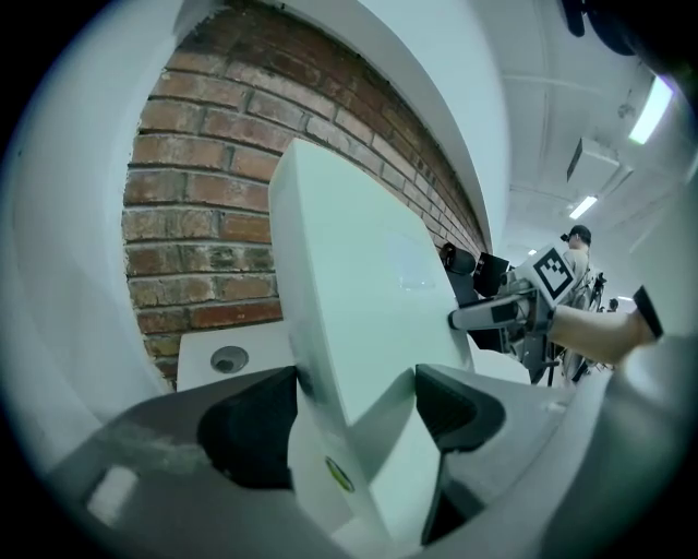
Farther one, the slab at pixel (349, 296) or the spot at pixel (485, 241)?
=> the spot at pixel (485, 241)
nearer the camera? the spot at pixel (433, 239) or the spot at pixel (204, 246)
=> the spot at pixel (204, 246)
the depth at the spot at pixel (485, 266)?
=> about 62.4 inches
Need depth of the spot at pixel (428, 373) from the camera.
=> about 2.9 inches
